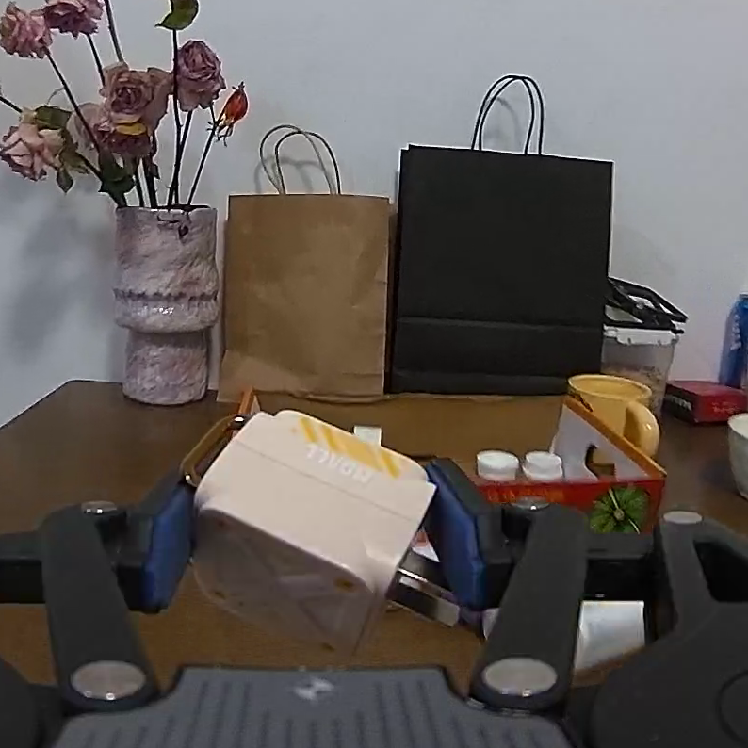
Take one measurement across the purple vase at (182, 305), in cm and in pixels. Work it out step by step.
True size ≈ 12.7 cm
Edge pixels: (115, 305), (219, 305)
Apparent size = 219 − 115 = 104 px
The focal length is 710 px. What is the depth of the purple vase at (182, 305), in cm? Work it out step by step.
Depth = focal length × true size ÷ apparent size = 710 × 12.7 ÷ 104 = 86.7 cm
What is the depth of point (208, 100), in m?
0.730
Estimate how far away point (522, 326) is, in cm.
80.6
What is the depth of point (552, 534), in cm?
9.6
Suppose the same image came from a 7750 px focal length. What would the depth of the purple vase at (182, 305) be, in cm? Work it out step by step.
Depth = focal length × true size ÷ apparent size = 7750 × 12.7 ÷ 104 = 946.4 cm
